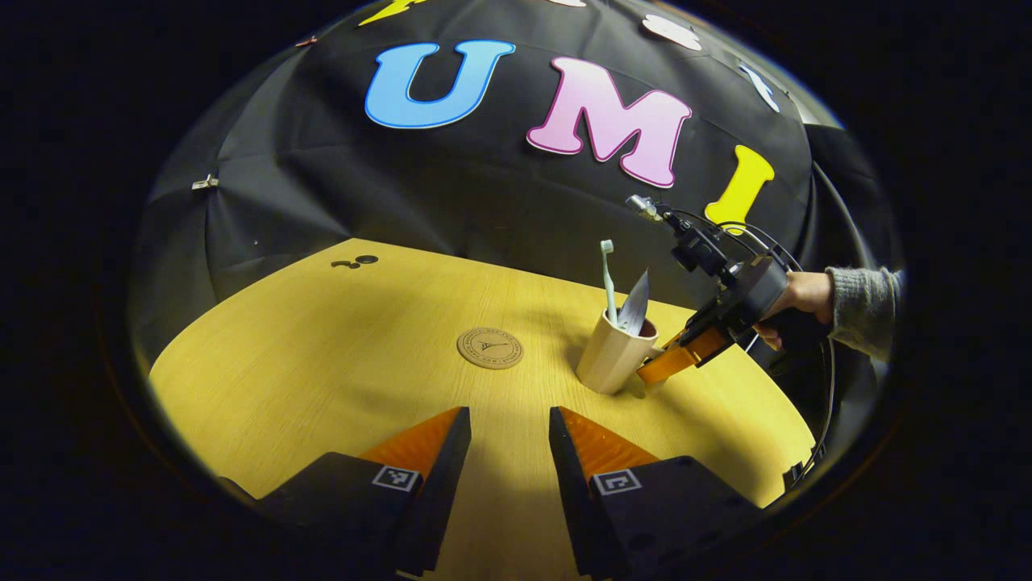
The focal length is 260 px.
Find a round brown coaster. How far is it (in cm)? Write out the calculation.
Location: (488, 348)
Endpoints: (458, 348), (522, 348)
Size in pixels = 522 - 458 = 64 px
Actual size ≈ 9.2 cm
Distance from the camera = focal length · actual size / size in pixels = 260 · 9.2 / 64 = 37.4 cm
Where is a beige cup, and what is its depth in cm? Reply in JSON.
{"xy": [617, 349], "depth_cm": 27.6}
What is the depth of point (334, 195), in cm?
51.0
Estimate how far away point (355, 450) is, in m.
0.15
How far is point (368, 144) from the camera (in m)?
0.44
